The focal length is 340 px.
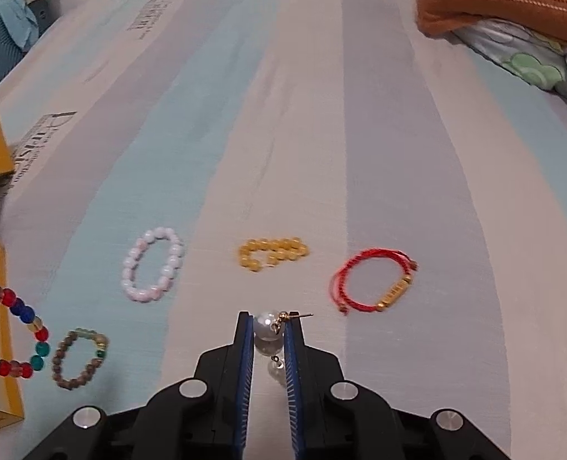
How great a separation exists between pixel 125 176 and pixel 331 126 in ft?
0.884

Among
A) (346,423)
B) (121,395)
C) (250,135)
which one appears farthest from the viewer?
(250,135)

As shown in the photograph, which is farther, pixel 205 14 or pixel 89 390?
pixel 205 14

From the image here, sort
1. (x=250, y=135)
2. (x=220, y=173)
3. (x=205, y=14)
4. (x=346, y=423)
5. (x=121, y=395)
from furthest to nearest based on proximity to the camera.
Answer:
(x=205, y=14)
(x=250, y=135)
(x=220, y=173)
(x=121, y=395)
(x=346, y=423)

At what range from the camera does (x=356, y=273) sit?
293 mm

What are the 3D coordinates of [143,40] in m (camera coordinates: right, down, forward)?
(-0.332, -0.460, 0.684)

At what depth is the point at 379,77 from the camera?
514 mm

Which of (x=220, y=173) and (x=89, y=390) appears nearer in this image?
(x=89, y=390)

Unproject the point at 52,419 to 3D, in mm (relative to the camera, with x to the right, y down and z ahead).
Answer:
(-205, 168, 218)

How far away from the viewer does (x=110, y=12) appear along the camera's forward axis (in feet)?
2.635

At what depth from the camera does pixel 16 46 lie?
0.776 metres

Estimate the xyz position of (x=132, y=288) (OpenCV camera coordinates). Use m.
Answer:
(-0.135, 0.052, 0.283)

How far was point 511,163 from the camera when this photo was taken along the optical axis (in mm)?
379

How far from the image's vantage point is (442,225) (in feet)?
1.052

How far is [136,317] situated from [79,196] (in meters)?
0.200

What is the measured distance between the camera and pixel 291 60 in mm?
553

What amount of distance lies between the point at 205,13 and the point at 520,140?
76.0 cm

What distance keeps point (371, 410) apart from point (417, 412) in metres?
0.196

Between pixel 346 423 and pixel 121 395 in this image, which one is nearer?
pixel 346 423

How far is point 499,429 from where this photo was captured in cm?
20.1

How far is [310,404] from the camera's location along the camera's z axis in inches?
3.02

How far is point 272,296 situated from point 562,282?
1.002 feet
